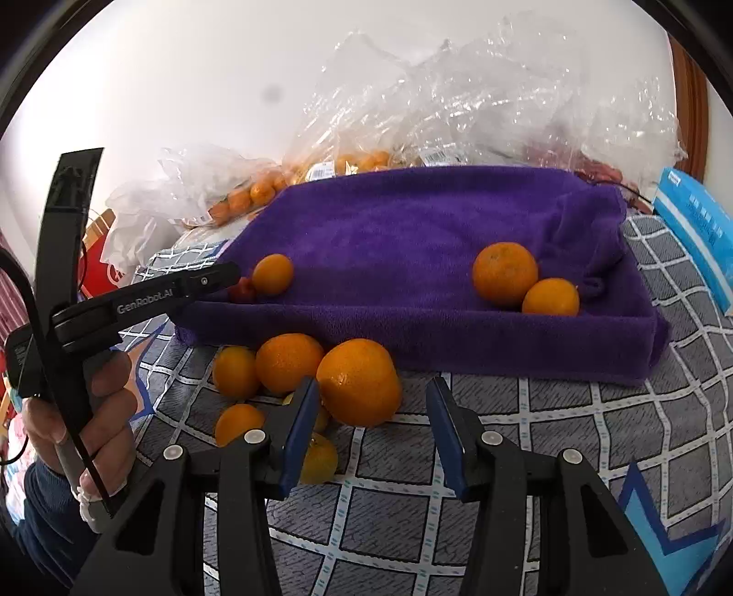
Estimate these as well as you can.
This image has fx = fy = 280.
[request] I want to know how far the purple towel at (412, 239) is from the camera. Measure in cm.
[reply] Approximately 23.5 centimetres
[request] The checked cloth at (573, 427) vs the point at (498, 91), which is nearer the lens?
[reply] The checked cloth at (573, 427)
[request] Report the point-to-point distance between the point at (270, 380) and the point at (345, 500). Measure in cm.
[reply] Approximately 7.3 centimetres
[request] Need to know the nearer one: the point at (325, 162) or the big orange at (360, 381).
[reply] The big orange at (360, 381)
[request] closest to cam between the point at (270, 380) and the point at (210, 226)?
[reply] The point at (270, 380)
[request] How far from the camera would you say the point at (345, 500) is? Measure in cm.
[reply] Approximately 11.2 centimetres
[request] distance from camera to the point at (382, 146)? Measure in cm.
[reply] Approximately 33.2 centimetres
